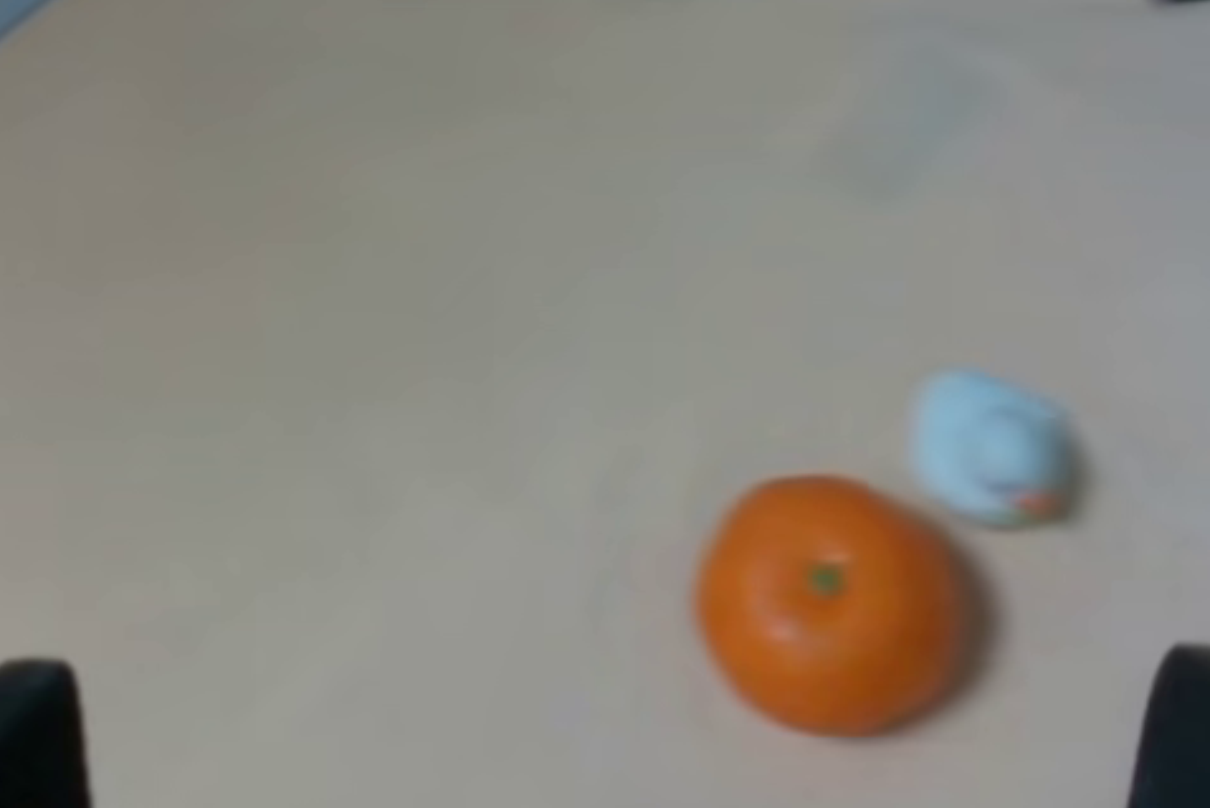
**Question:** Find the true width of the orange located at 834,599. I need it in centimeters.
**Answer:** roughly 8.0 cm

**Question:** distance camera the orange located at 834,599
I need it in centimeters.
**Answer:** It's 42.9 cm away.

